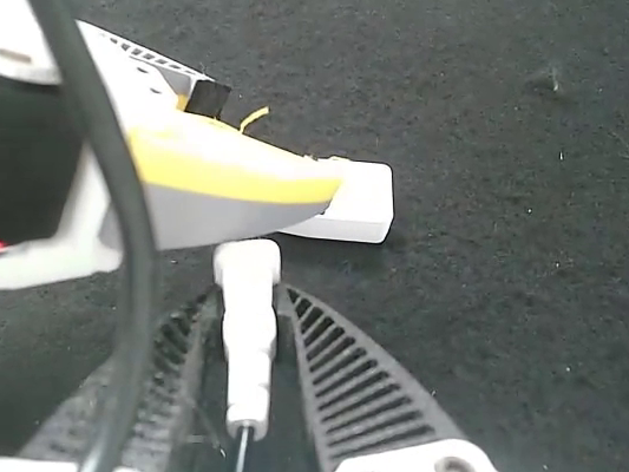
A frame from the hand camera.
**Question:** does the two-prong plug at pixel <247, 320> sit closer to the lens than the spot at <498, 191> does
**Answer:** Yes.

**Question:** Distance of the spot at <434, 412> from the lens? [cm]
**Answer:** 8.9 cm.

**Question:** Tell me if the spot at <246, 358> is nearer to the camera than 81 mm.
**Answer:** No.

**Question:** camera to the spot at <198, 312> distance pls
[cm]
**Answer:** 11.7 cm.

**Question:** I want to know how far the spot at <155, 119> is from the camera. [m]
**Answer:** 0.097 m.

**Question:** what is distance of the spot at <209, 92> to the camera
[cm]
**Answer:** 16.5 cm.

